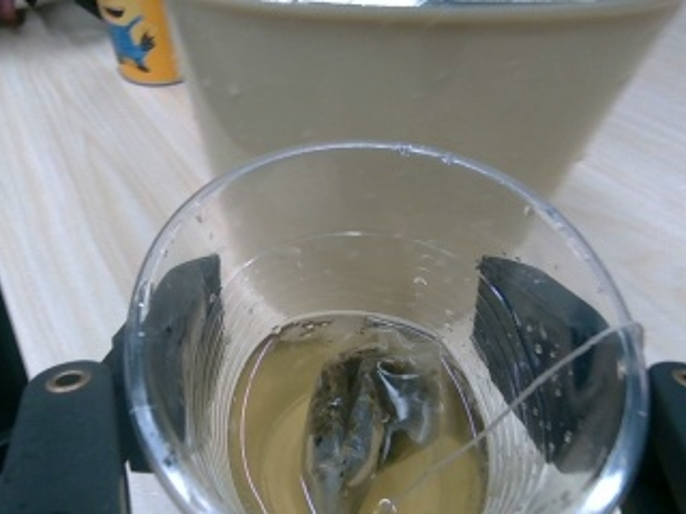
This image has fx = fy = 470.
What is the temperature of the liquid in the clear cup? The temperature of the liquid cannot be determined from the photo.
Check if pixel (633, 292) is closer to camera than pixel (264, 56). No
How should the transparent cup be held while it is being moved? Upright, with a gentle grip
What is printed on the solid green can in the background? The can in the background is not green; it is yellow-orange with a cartoon character in blue.
